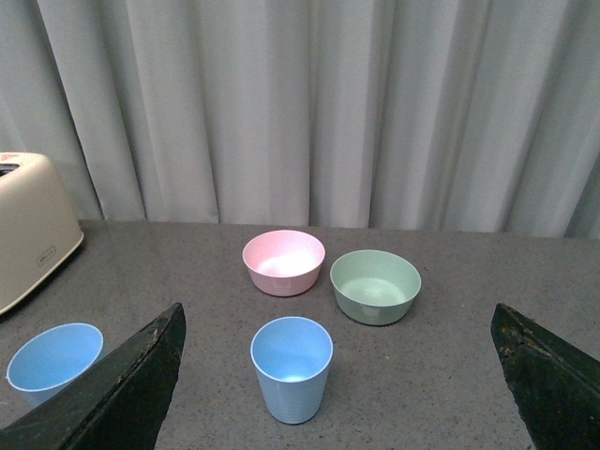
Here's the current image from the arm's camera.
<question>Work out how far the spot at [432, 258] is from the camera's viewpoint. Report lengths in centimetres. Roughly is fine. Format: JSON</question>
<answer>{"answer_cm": 62}</answer>
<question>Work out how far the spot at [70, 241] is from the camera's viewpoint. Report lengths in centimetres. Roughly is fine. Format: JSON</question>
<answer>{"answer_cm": 61}</answer>
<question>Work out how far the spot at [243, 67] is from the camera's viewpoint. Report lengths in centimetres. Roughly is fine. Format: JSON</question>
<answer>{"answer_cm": 56}</answer>
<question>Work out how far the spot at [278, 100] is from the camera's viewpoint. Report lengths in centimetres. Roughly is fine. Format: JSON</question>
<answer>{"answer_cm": 57}</answer>
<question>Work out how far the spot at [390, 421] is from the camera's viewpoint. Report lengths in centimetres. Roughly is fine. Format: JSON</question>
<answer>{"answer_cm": 37}</answer>
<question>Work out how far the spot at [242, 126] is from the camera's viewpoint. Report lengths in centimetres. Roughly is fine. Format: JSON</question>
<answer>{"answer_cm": 61}</answer>
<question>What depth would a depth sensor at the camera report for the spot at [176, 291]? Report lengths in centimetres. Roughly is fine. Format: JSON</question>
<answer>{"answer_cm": 55}</answer>
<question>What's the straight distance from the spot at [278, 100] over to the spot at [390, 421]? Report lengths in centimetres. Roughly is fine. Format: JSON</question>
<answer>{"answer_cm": 46}</answer>
